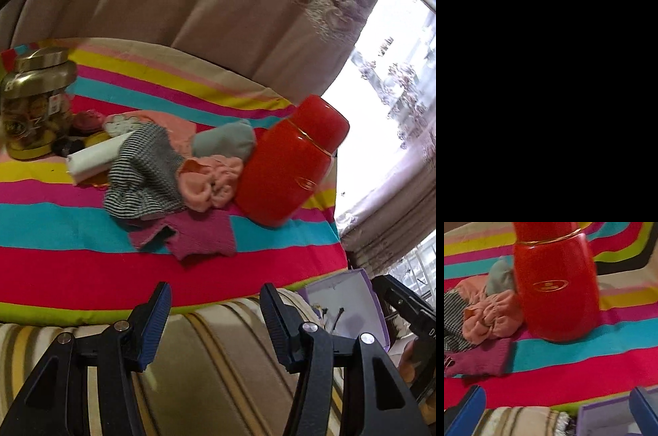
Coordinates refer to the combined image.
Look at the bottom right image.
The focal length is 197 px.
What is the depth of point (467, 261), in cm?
60.3
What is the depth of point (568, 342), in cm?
32.4
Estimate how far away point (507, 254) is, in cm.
60.2
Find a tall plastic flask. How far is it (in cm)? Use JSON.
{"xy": [555, 273], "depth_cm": 24.4}
